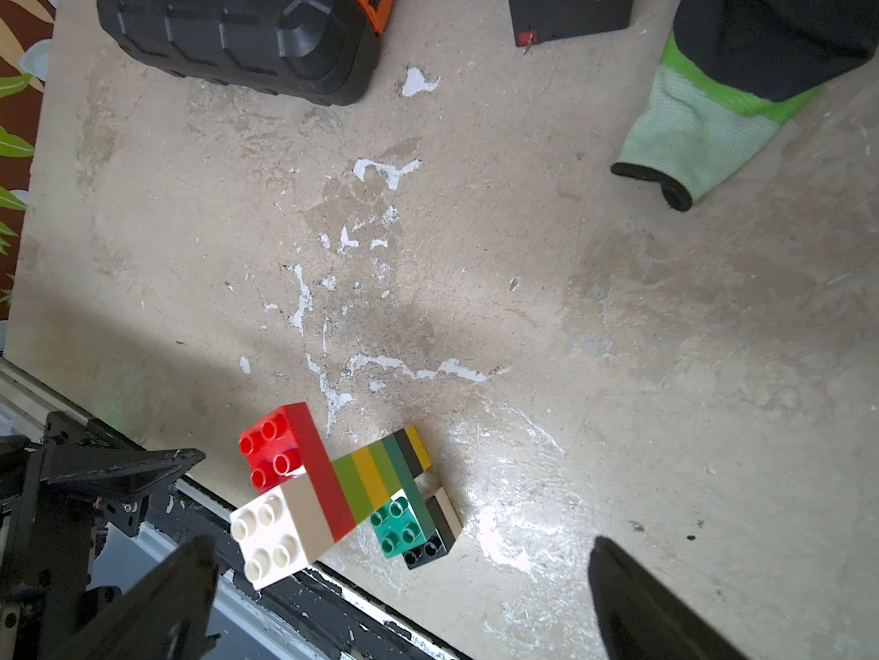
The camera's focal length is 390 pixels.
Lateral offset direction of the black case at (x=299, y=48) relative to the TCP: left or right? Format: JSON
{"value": "left"}
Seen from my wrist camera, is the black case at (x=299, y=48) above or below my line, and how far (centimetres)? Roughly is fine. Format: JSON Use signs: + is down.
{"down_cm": -14}
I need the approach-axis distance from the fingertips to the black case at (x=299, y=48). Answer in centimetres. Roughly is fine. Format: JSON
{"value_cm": 25}
